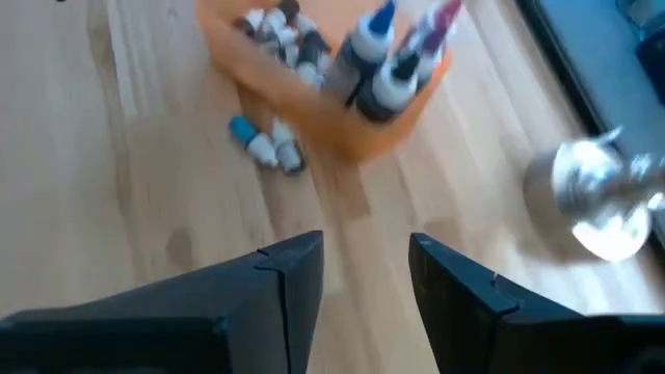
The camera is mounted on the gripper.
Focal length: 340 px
I need the approach-axis distance from the fingertips to the blue cap at <242, 131>. In inches, please.
=> roughly 7 inches
To point the jaws dead-on at the blue cap at <242, 131>, how much should they move horizontally and vertically in the gripper's own frame, in inches?
=> 3 inches left, 0 inches up
